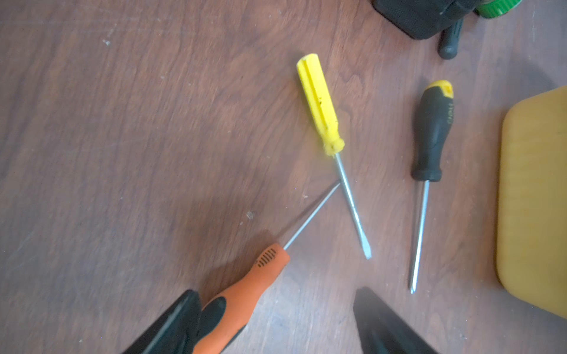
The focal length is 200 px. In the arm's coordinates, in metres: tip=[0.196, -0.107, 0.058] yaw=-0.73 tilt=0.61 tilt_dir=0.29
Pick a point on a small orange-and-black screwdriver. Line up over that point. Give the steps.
Small orange-and-black screwdriver: pixel (245, 293)
Where the gripper would land: (260, 265)
Error right in the picture ≈ -0.011 m
Error up in the picture ≈ -0.014 m
Picture right, in the arm's axes = (cos(yaw), sin(yaw)) = (cos(-0.73), sin(-0.73)) = (0.745, -0.667)
Picture up, in the arm's axes = (-sin(yaw), cos(yaw)) = (0.667, 0.745)
Move = error right × picture right + error up × picture up = -0.011 × (0.745, -0.667) + (-0.014) × (0.667, 0.745) = (-0.018, -0.003) m
Target = tip + move = (0.196, -0.107) + (-0.018, -0.003) = (0.178, -0.110) m
Length of the move = √((-0.018)² + (-0.003)²) = 0.018 m
Lined up to begin with (within 0.02 m)? 0.018 < 0.02, so yes
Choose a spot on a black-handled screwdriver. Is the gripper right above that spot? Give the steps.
Black-handled screwdriver: pixel (432, 132)
Where the gripper would land: (260, 265)
Error right in the picture ≈ 0.160 m
Error up in the picture ≈ 0.096 m
Picture right, in the arm's axes = (cos(yaw), sin(yaw)) = (cos(-0.73), sin(-0.73)) = (0.745, -0.667)
Picture up, in the arm's axes = (-sin(yaw), cos(yaw)) = (0.667, 0.745)
Move = error right × picture right + error up × picture up = 0.160 × (0.745, -0.667) + 0.096 × (0.667, 0.745) = (0.183, -0.035) m
Target = tip + move = (0.196, -0.107) + (0.183, -0.035) = (0.379, -0.142) m
Length of the move = √(0.183² + (-0.035)²) = 0.186 m
Lined up (within 0.02 m)? 0.186 ≥ 0.02, so no
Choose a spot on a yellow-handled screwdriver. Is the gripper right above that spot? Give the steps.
Yellow-handled screwdriver: pixel (320, 102)
Where the gripper would land: (260, 265)
Error right in the picture ≈ 0.043 m
Error up in the picture ≈ 0.106 m
Picture right, in the arm's axes = (cos(yaw), sin(yaw)) = (cos(-0.73), sin(-0.73)) = (0.745, -0.667)
Picture up, in the arm's axes = (-sin(yaw), cos(yaw)) = (0.667, 0.745)
Move = error right × picture right + error up × picture up = 0.043 × (0.745, -0.667) + 0.106 × (0.667, 0.745) = (0.103, 0.050) m
Target = tip + move = (0.196, -0.107) + (0.103, 0.050) = (0.299, -0.057) m
Length of the move = √(0.103² + 0.050²) = 0.114 m
Lined up (within 0.02 m)? 0.114 ≥ 0.02, so no
